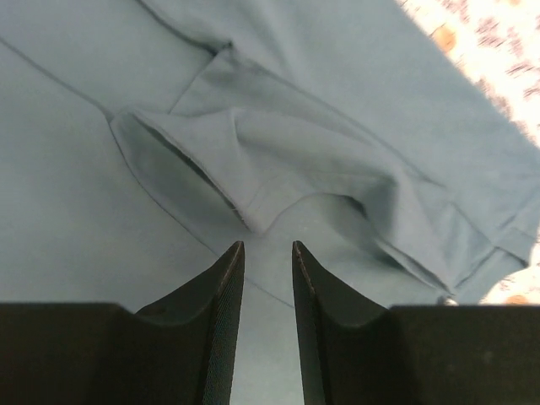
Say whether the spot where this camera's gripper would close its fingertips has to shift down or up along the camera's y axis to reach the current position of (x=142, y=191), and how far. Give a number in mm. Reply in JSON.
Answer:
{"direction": "up", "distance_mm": 27}

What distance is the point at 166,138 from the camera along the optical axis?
16.4cm

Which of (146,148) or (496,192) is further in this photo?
(496,192)

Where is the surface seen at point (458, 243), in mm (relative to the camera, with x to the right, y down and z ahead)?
(142, 28, 248)

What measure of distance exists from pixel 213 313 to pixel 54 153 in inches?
5.36

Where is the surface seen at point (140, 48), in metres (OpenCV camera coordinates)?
(-0.066, -0.080, 0.166)

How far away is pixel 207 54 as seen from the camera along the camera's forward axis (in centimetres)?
17.6

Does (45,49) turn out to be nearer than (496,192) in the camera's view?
Yes

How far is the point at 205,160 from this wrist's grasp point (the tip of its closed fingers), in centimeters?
5.7

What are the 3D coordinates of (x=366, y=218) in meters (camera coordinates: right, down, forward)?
(0.064, 0.008, 0.219)

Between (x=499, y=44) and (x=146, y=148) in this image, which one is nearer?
(x=146, y=148)

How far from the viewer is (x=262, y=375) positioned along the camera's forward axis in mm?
210

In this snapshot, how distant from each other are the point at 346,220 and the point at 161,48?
14.6 cm

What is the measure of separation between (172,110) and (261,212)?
75 millimetres

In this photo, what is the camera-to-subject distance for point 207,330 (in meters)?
0.065

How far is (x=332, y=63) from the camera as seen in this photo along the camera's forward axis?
199mm

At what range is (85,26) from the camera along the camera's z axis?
15.7 cm

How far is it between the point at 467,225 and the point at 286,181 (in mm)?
151

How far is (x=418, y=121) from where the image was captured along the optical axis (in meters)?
0.224

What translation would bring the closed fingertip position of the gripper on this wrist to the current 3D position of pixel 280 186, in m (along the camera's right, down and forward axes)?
(0.007, -0.031, 0.049)

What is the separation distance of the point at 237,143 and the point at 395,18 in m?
0.132

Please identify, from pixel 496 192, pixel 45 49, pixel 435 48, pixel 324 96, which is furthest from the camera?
pixel 496 192

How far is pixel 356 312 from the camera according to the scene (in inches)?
2.86

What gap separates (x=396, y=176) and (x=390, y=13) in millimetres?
103

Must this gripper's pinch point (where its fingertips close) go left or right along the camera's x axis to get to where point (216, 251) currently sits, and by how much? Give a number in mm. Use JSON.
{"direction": "left", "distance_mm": 30}

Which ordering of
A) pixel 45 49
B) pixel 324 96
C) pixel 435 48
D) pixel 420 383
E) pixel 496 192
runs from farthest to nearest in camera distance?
pixel 496 192
pixel 435 48
pixel 324 96
pixel 45 49
pixel 420 383

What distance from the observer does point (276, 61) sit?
0.188m
